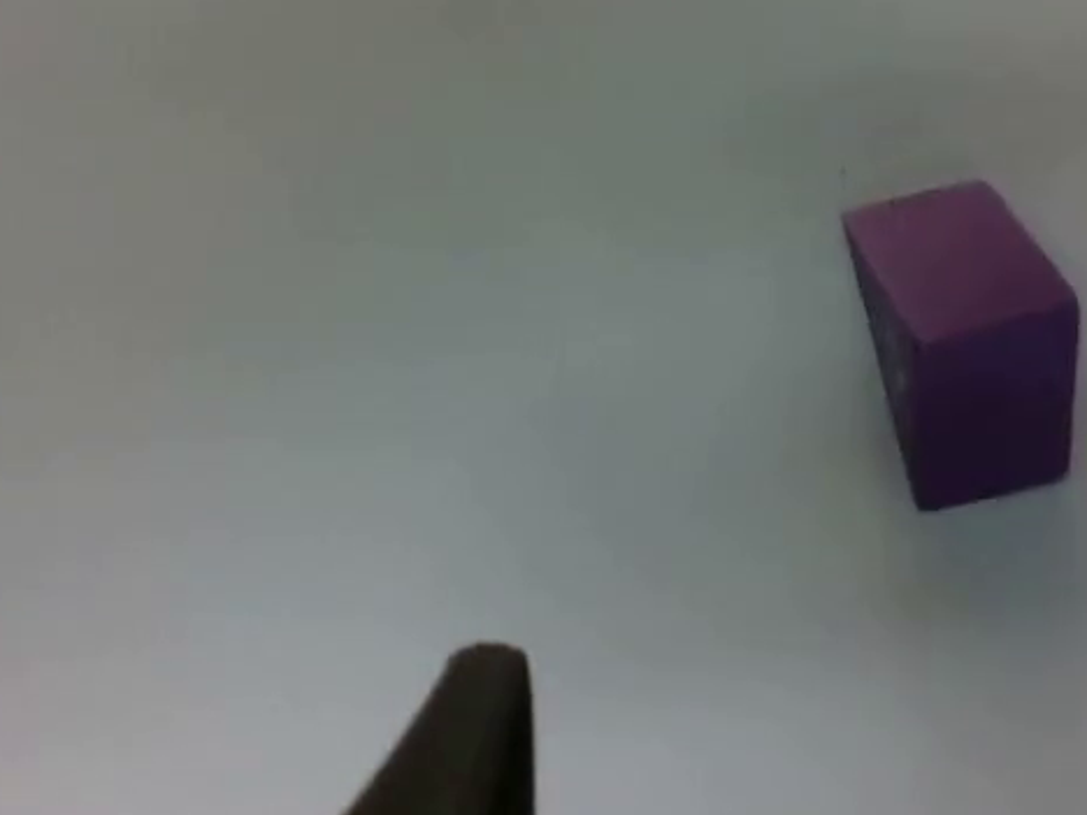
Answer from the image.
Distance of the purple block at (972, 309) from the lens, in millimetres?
235 millimetres.
